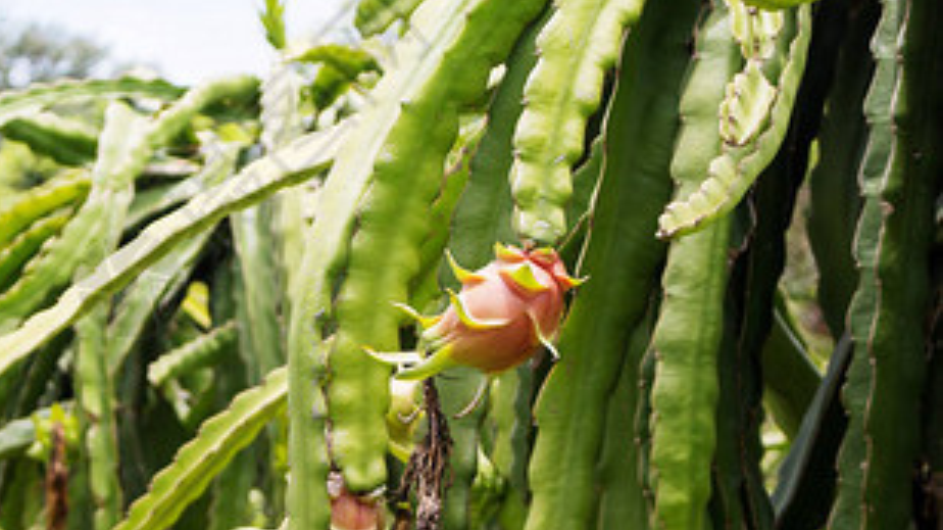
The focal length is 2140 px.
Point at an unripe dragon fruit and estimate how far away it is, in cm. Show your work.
Position in the image: (497, 314)
Endpoints: (399, 378), (564, 265)
Size in the image = √((564 - 399)² + (378 - 265)²) = 200 px
Physical size ≈ 11.6 cm
Depth = focal length · physical size / size in the image = 2140 · 11.6 / 200 = 124.1 cm
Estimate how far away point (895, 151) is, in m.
1.44
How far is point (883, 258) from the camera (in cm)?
143.4
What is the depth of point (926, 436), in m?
1.48
